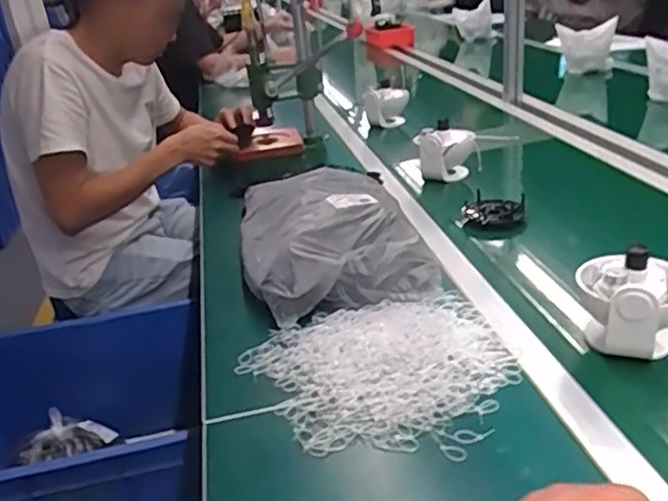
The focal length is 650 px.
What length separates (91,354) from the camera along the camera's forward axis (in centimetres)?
127.5

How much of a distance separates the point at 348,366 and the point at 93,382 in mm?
782

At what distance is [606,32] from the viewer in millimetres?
1889

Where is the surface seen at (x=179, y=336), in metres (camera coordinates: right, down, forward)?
(-0.311, 0.173, 1.307)

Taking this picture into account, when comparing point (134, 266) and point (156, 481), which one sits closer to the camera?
point (156, 481)

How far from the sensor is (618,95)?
6.664 feet

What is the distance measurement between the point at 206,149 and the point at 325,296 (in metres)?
0.60

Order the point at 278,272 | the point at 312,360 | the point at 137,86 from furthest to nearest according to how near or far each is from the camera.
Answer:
the point at 137,86 > the point at 278,272 > the point at 312,360

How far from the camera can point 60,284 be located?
1.40 m

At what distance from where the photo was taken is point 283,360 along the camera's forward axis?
0.76 meters

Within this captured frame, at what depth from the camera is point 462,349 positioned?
729mm

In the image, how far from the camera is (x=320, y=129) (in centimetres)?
148.0

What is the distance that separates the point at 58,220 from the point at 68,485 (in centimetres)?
58.4

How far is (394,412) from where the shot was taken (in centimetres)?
65.5

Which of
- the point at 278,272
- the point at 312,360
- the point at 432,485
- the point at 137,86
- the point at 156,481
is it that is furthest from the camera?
the point at 137,86

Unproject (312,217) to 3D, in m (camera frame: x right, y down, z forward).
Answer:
(-0.031, -0.048, 0.947)

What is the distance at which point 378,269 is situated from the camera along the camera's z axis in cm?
85.2

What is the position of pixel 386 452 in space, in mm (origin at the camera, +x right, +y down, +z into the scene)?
(50, 191, 617)

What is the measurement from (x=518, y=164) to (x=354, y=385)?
1157mm

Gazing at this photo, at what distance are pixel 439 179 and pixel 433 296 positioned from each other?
47.7 cm

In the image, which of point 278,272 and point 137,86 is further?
point 137,86

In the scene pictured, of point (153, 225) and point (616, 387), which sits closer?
point (616, 387)

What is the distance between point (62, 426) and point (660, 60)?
61.74 inches
